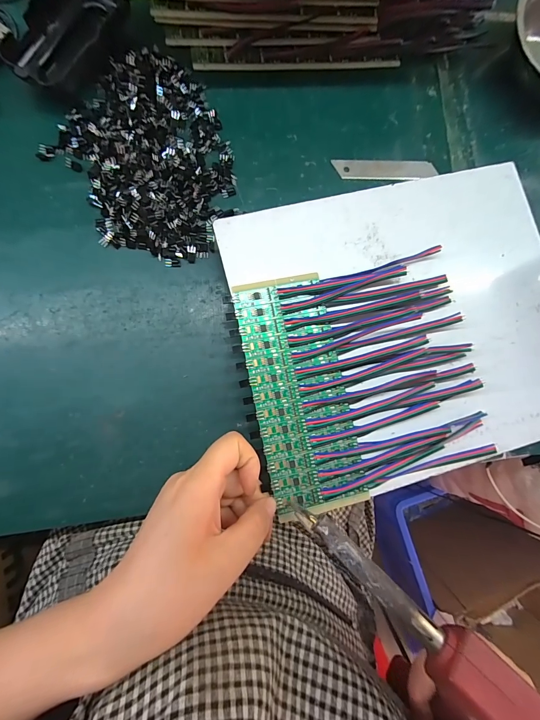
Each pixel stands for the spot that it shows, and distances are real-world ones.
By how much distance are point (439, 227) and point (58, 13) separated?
1.165ft

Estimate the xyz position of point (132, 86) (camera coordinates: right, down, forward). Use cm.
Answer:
(-11.4, -22.7, 26.3)

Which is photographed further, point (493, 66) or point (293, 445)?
point (493, 66)

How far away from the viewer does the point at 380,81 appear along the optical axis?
11.74 inches

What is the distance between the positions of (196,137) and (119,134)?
0.201 ft

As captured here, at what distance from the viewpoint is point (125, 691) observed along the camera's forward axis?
0.499 feet

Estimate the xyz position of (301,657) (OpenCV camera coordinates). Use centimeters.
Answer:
(1.8, 17.4, 18.6)

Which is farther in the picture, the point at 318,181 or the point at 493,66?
the point at 493,66

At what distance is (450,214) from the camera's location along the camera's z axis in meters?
0.252

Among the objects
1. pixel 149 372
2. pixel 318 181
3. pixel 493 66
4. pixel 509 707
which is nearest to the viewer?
pixel 509 707

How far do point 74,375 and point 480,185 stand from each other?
355 millimetres

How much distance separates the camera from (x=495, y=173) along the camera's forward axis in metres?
0.262

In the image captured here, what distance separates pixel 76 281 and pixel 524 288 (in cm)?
35.4

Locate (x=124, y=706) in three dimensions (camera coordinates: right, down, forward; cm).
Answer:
(-6.6, 15.8, 14.5)

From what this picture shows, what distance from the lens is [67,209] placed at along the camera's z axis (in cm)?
25.5

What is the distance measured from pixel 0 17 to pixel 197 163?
0.625 feet

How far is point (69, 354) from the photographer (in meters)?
0.243

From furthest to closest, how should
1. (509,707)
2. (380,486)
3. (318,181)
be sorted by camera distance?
(318,181) → (380,486) → (509,707)

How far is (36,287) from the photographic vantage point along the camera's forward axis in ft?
0.802

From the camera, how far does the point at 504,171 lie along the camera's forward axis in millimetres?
264

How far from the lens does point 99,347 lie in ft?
0.810

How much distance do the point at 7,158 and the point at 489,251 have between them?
393 mm

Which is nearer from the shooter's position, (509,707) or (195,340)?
(509,707)
